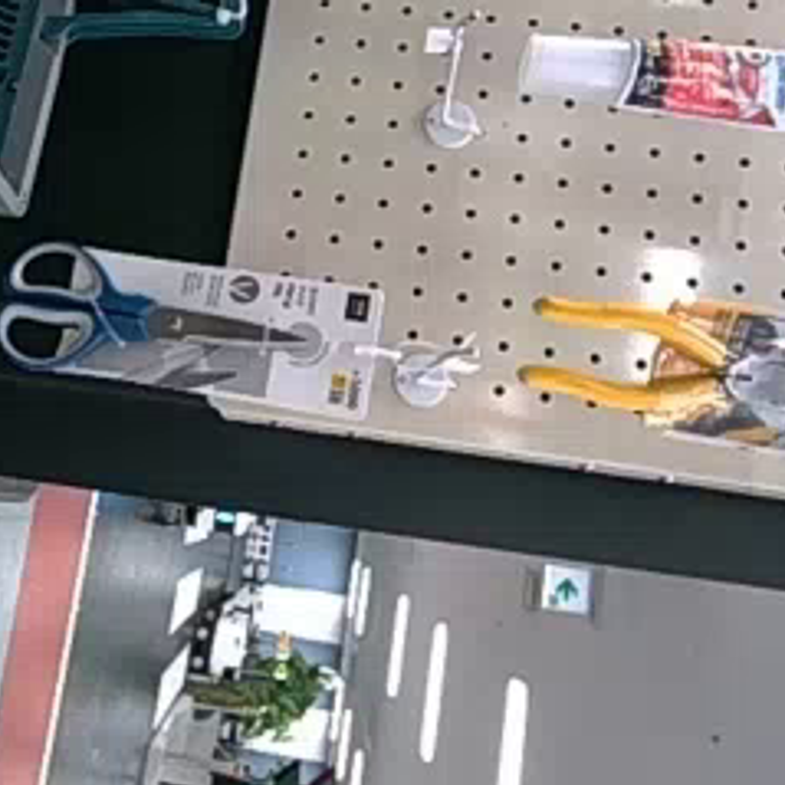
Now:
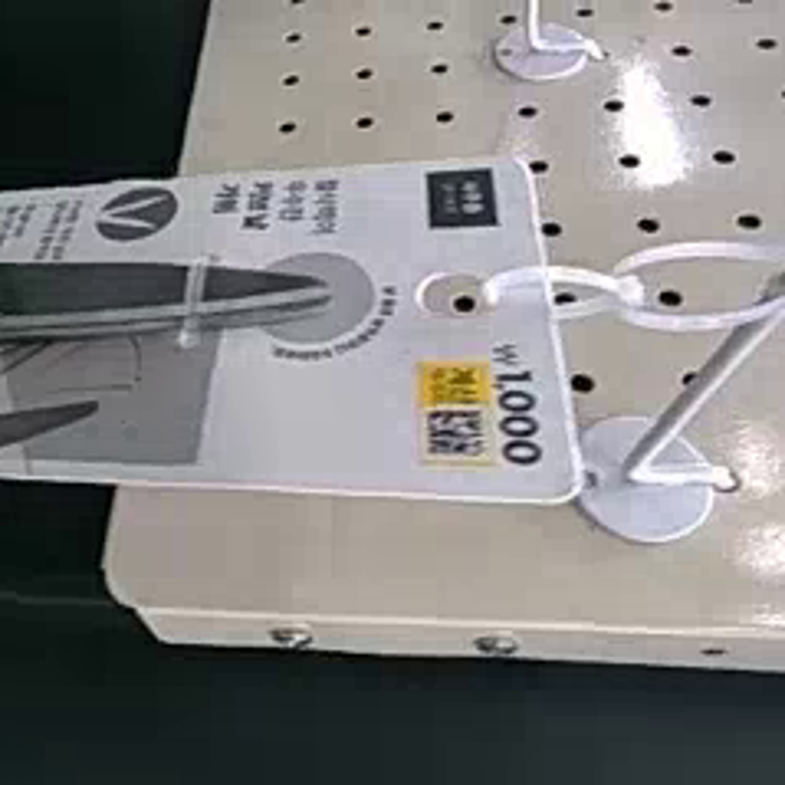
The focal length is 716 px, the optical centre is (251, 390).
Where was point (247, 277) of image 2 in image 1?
[283, 334]
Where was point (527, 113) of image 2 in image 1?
[431, 169]
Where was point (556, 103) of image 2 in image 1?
[447, 164]
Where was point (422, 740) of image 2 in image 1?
[323, 463]
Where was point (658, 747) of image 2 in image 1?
[408, 473]
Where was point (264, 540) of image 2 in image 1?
hidden
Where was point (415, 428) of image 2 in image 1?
[326, 393]
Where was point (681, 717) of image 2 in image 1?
[419, 464]
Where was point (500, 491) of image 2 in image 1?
[344, 416]
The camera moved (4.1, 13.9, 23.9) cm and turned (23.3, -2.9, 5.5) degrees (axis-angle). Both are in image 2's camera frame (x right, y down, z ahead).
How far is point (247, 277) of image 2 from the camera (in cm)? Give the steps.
In image 1: (283, 334)
Lens distortion: small
Corrected for the turn = (283, 334) rotated by (-23.3, 2.9, -5.5) degrees = (331, 629)
Parallax in y = 629 - 277 = 352 px
Pixels from centre = 629 - 390 = 239 px
Depth = (focal length * move down - pixels from centre * move ahead) / parallax = (716 * 13.9 - 239 * 23.9) / 352 = (9952.4 - 5712.1) / 352 = 4240.3 / 352 = 12.0 cm
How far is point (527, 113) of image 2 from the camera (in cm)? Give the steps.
In image 1: (431, 169)
Lens distortion: small
Corrected for the turn = (431, 169) rotated by (-23.3, 2.9, -5.5) degrees = (454, 448)
Parallax in y = 448 - 113 = 335 px
Pixels from centre = 448 - 390 = 58 px
Depth = (focal length * move down - pixels from centre * move ahead) / parallax = (716 * 13.9 - 58 * 23.9) / 335 = (9952.4 - 1386.2) / 335 = 8566.2 / 335 = 25.6 cm
